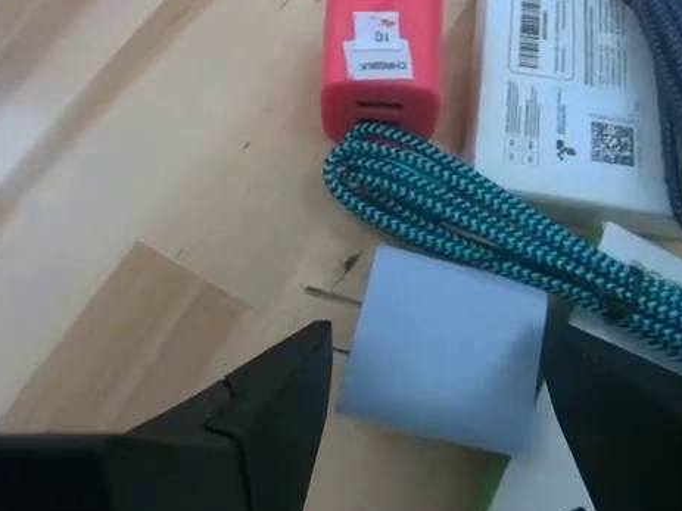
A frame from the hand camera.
what is distance between the pink-red charger block at (380, 62) and the pale grey-blue block at (445, 349) Roughly 7.3 centimetres.
Camera-to-pink-red charger block at (380, 62) range? It's 12.1 centimetres away.
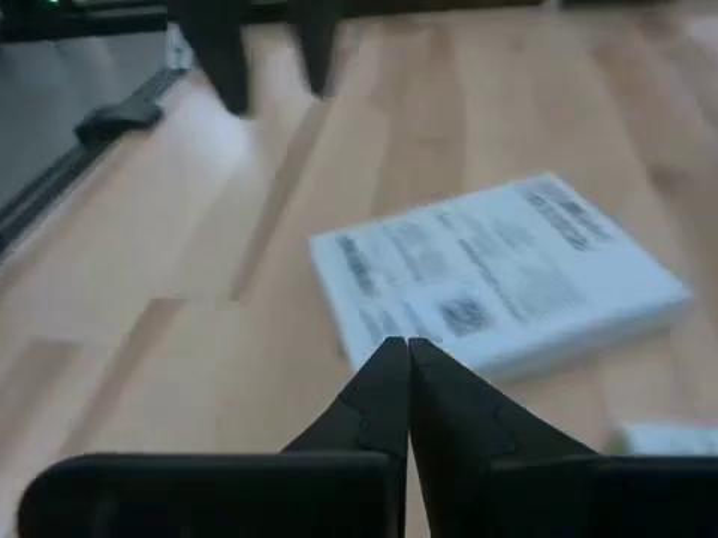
what is distance between the white box at (509, 292) and point (26, 278) Roughly 22.3 centimetres.
Camera-to-white box at (509, 292) range? It's 17.7 centimetres away.
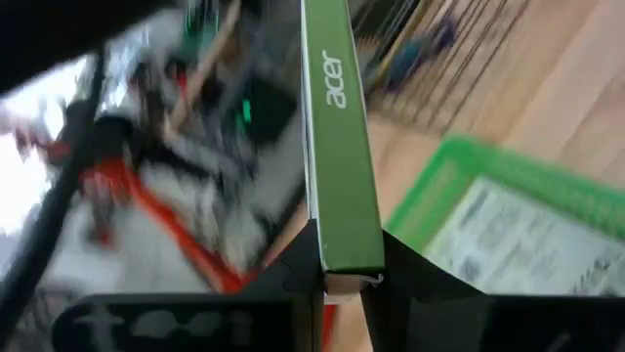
what is distance between the white printed card at (532, 248) and the slim green-edged box at (341, 147) Roughly 20.1 centimetres.
Camera-to-white printed card at (532, 248) range? It's 21.5 centimetres away.
